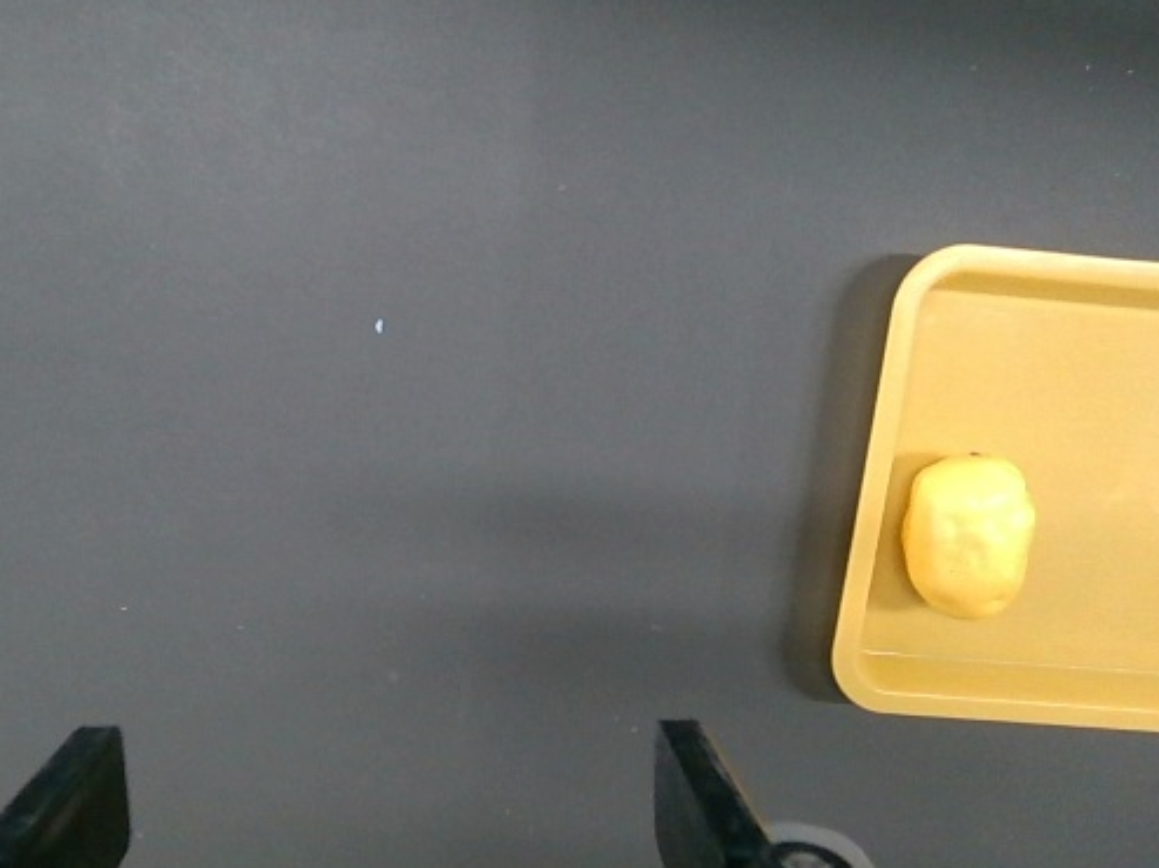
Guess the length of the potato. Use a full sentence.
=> The physical length of the potato comes to roughly 0.089 m.
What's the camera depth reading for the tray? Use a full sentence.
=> From where the picture was taken, the tray is about 0.506 m away.
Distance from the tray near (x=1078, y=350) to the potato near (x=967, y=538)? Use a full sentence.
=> Going straight from the potato to the tray covers 0.134 m.
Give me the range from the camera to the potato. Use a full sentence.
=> The depth at the potato is 0.474 m.
